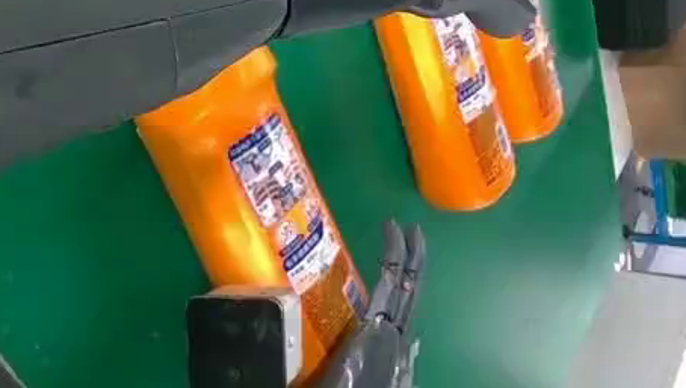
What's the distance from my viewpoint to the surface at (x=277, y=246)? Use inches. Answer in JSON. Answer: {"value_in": 14}
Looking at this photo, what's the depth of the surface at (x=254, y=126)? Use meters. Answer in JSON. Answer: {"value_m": 0.34}
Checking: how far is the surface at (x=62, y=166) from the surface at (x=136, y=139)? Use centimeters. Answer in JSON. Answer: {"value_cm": 4}
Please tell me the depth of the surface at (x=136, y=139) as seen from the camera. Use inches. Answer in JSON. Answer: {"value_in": 14}
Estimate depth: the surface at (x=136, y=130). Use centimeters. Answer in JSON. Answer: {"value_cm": 35}
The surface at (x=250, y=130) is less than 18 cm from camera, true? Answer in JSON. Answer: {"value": false}
